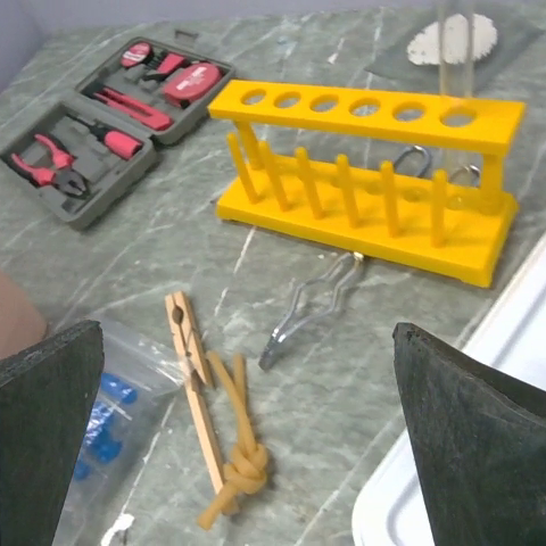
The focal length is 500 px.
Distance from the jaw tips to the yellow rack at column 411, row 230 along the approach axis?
~6.8 in

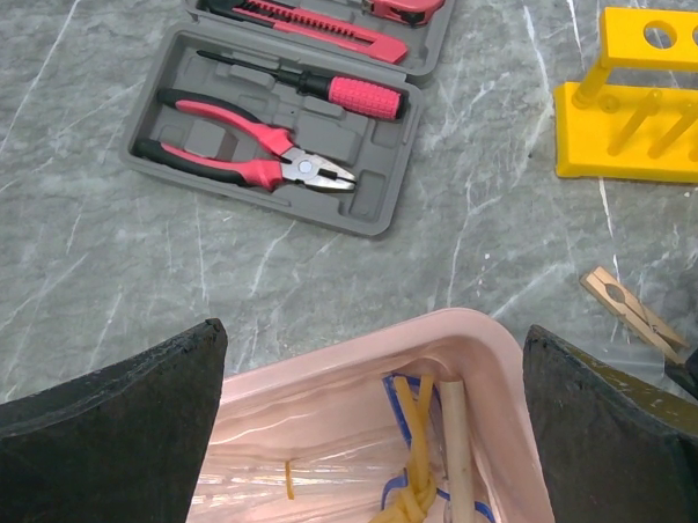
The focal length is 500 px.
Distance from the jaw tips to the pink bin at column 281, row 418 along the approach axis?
~2.3 in

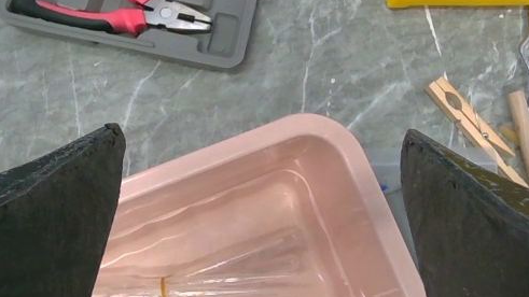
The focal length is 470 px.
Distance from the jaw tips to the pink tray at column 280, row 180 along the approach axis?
~3.3 in

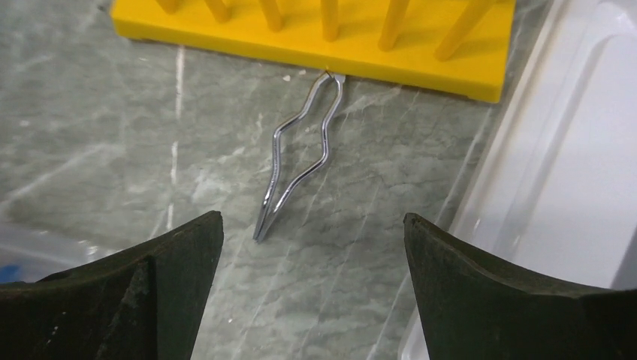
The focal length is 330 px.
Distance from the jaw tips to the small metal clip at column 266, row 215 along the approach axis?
~1.3 in

